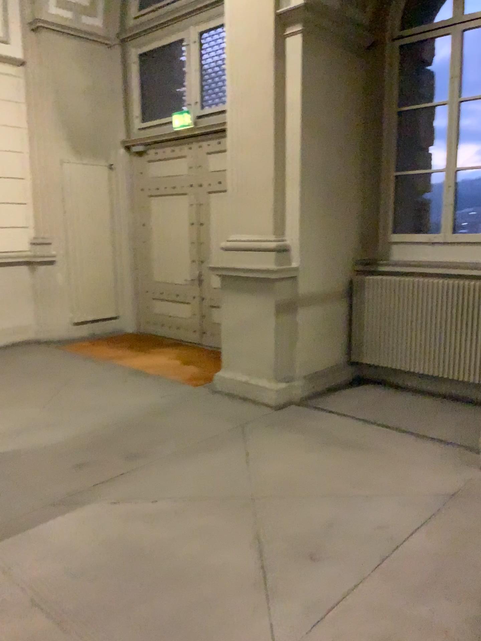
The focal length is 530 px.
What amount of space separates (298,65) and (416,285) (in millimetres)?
2250

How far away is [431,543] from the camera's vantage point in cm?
283

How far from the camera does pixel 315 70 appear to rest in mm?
4840

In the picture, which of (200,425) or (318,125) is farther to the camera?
(318,125)

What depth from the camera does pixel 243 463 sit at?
12.5 feet

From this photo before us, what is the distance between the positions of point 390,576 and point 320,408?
2410 mm

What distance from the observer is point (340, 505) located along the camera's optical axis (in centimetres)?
321

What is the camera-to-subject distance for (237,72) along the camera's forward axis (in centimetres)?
489

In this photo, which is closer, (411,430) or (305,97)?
(411,430)

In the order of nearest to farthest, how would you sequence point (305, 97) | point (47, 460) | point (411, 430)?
1. point (47, 460)
2. point (411, 430)
3. point (305, 97)

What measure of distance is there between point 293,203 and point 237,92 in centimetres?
115

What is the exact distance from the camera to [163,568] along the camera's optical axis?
8.63ft

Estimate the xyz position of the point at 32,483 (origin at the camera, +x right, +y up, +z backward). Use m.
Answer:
(-1.36, -1.12, -3.50)

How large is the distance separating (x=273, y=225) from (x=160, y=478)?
251 centimetres

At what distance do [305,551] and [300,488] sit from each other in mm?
672

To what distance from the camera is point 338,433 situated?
435cm

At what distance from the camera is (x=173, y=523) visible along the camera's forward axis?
3029mm

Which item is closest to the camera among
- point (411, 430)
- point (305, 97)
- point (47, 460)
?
point (47, 460)

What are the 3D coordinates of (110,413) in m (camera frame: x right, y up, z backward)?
(-1.15, -0.89, -4.75)

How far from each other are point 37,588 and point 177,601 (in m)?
0.66

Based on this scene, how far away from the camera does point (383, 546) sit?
9.22ft

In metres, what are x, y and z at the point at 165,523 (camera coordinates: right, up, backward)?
(-0.42, -1.19, -3.03)
